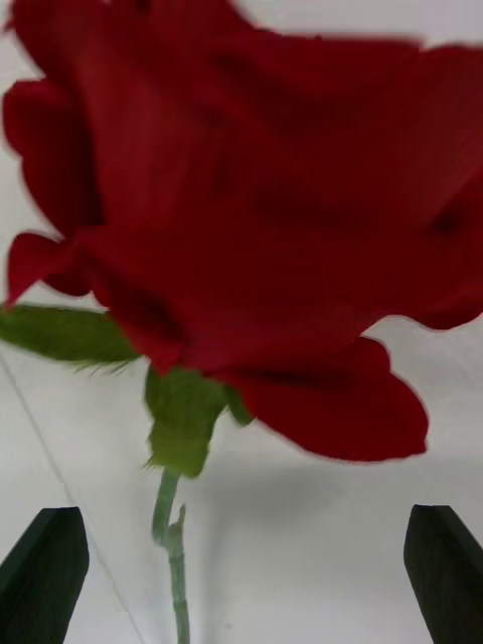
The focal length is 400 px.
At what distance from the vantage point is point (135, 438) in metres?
0.139

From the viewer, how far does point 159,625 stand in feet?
0.604

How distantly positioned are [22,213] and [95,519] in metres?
0.121

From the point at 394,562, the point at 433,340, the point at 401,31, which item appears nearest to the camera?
the point at 401,31

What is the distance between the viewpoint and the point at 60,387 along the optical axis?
0.439ft

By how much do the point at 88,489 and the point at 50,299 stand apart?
0.080 meters

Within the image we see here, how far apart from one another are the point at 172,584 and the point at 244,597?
32mm

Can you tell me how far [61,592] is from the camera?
0.089 m

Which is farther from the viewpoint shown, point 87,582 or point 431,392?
point 87,582

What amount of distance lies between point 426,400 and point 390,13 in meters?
0.100

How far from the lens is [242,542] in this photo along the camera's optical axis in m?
0.155

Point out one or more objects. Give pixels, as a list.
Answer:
- red rose (252, 201)

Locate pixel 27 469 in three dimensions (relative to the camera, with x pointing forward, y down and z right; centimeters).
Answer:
(15.2, 5.7, -8.1)

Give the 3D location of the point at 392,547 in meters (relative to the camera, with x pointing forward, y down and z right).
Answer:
(0.147, 0.084, 0.059)

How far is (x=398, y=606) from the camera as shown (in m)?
0.159

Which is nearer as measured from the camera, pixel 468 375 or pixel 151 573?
pixel 468 375

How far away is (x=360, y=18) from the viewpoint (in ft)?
0.276

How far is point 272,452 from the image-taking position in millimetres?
135
